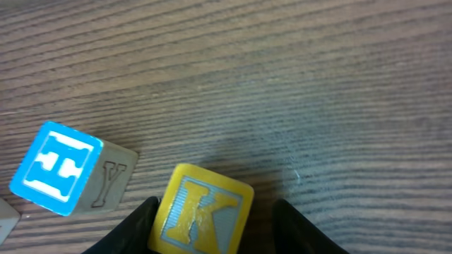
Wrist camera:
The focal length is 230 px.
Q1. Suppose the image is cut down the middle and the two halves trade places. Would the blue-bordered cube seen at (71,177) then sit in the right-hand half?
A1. yes

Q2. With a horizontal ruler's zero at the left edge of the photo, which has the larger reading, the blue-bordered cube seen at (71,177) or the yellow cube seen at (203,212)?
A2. the yellow cube

